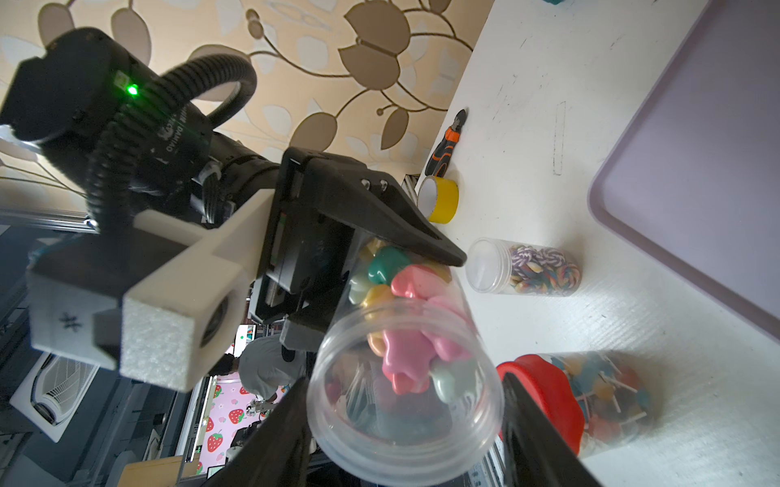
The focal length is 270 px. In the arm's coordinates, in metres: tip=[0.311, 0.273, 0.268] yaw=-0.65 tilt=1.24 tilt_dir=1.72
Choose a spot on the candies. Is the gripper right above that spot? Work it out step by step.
Candies: at (411, 358)
Spot straight below the gripper: (410, 392)
Offset right in the picture ≈ 0.004 m
Offset up in the picture ≈ 0.011 m
Picture right, in the arm's axes = (cos(yaw), sin(yaw)) = (cos(-0.65), sin(-0.65)) = (0.796, -0.605)
Picture up, in the arm's axes = (-sin(yaw), cos(yaw)) = (0.605, 0.796)
Move = offset right * picture right + offset up * picture up = 0.004 * (0.796, -0.605) + 0.011 * (0.605, 0.796) = (0.010, 0.006) m
Target = tip + move = (0.311, 0.273) + (0.010, 0.006) = (0.321, 0.279) m
Length of the move = sqrt(0.010^2 + 0.006^2) = 0.012 m
Lined up (within 0.02 m)? 0.012 < 0.02, so yes
